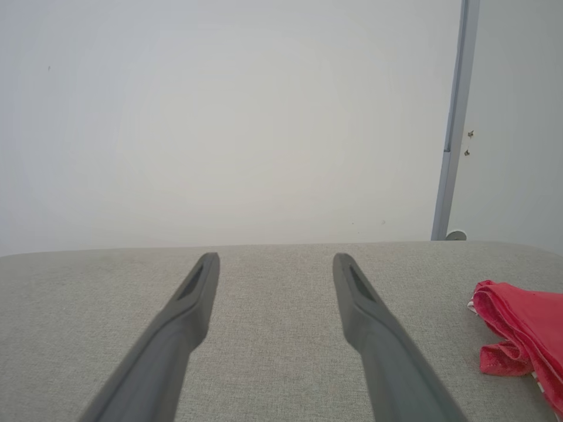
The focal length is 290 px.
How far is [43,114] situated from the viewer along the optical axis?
602mm

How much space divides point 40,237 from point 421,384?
909 millimetres

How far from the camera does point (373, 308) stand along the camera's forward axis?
0.268 feet

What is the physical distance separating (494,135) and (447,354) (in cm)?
50.7

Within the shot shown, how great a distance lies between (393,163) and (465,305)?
0.34m

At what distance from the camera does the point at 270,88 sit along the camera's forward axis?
55.9 centimetres

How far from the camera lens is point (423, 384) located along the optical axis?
0.197 feet

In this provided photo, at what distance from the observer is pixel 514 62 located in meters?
0.53

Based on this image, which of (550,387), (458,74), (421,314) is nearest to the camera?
(550,387)

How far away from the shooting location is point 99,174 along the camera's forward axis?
2.099 feet

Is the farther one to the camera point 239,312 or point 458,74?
point 458,74

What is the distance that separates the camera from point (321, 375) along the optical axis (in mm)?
239

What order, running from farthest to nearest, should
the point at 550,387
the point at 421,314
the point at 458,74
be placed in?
the point at 458,74 > the point at 421,314 > the point at 550,387

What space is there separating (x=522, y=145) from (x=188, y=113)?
2.167ft

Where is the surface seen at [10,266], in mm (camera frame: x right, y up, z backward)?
(-517, -105, -520)

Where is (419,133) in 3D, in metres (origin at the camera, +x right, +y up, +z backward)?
(0.259, 0.146, -0.563)

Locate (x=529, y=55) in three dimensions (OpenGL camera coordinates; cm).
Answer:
(43.7, 27.4, -52.5)

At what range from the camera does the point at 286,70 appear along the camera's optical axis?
1.795 feet

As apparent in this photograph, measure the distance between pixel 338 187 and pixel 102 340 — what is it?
0.48 m

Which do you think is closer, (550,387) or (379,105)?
(550,387)

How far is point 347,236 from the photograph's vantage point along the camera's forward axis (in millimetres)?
652

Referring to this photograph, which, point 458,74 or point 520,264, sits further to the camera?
point 458,74

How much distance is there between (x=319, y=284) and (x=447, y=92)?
42.8 centimetres
